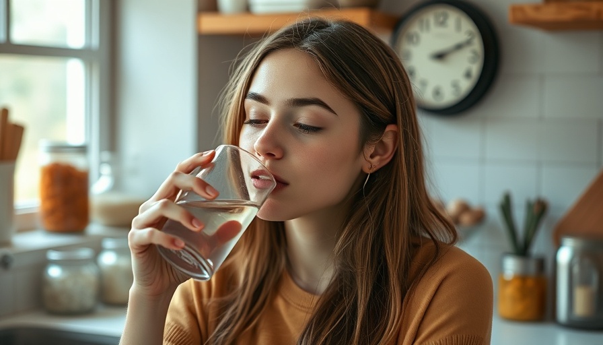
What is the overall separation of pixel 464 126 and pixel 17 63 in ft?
4.45

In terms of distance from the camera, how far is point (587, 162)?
2.30m

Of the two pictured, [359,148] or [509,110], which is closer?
[359,148]

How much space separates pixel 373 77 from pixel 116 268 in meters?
1.10

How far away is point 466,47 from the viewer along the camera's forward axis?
7.83 ft

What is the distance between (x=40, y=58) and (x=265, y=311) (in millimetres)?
1355

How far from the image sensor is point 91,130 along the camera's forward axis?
2582 millimetres

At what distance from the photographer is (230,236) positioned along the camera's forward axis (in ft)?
3.31

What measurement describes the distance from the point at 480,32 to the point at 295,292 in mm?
1270

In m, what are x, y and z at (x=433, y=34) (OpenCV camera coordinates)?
(0.41, -0.42, 2.43)

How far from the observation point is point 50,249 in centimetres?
212

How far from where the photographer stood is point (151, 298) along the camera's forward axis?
1.25 meters

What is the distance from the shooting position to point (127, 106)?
2.59 meters

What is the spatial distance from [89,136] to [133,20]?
404 mm

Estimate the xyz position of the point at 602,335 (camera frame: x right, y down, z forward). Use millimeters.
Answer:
(786, 424, 2055)

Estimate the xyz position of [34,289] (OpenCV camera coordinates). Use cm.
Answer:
(-71, 31, 210)

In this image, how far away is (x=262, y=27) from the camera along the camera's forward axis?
2.35 m

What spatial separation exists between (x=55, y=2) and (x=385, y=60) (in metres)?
1.48

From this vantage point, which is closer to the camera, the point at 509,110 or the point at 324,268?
the point at 324,268

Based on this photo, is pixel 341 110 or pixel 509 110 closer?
pixel 341 110

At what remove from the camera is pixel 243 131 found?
125 centimetres
